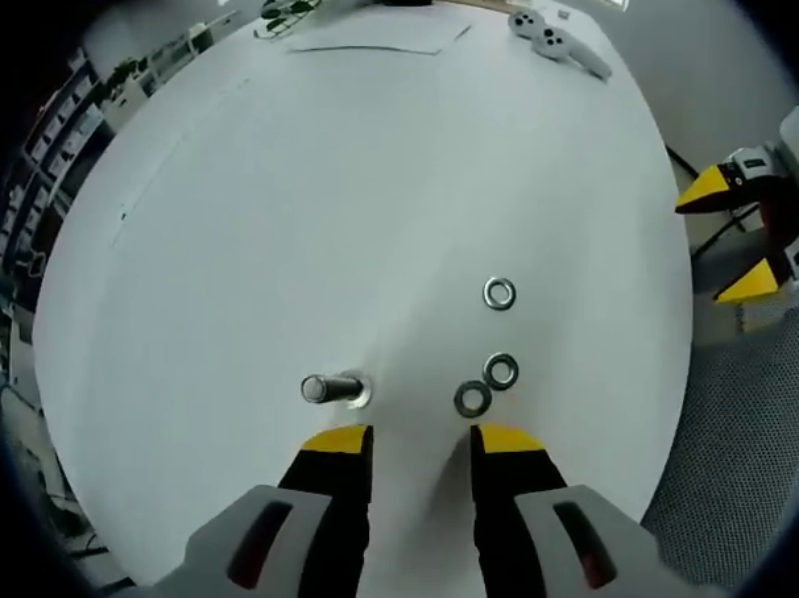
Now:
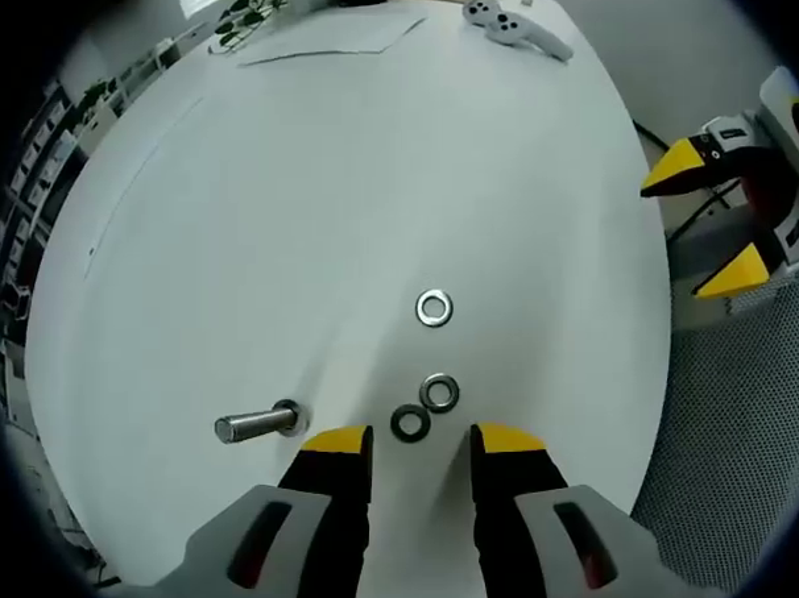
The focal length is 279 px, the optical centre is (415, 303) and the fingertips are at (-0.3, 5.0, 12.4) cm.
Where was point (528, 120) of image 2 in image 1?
[571, 133]
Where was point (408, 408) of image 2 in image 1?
[471, 384]
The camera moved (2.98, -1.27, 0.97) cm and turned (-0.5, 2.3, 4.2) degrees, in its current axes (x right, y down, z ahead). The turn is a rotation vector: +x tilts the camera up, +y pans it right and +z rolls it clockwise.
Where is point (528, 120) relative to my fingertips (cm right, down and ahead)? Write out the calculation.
Same point in image 1: (571, 133)
Lens distortion: too large to triangulate
Depth by eye ≈ 19.1 cm
Right of the camera ≈ 9.9 cm
Down from the camera ≈ -16.0 cm
From the fingertips = (right, down, depth) - fingertips = (9.9, -16.0, 19.1) - (-0.3, 5.0, 12.4) = (10.2, -21.0, 6.7) cm
Between the fingers? no
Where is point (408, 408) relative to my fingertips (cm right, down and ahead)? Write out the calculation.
Same point in image 1: (471, 384)
Lens distortion: small
Corrected for the turn = (471, 384) rotated by (0.5, -2.3, -4.2) degrees = (465, 377)
Shift in x = 465 - 408 = 57 px
Pixels from centre = 465 - 415 = 50 px
Depth = (focal length * move right - pixels from centre * move ahead) / shift = (279 * 2.98 - 50 * 0.97) / 57 = (831.42 - 48.5) / 57 = 782.92 / 57 = 13.7 cm
Right of the camera ≈ -0.4 cm
Down from the camera ≈ 5.5 cm
From the fingertips = (right, down, depth) - fingertips = (-0.4, 5.5, 13.7) - (-0.3, 5.0, 12.4) = (-0.1, 0.5, 1.3) cm
Between the fingers? maybe
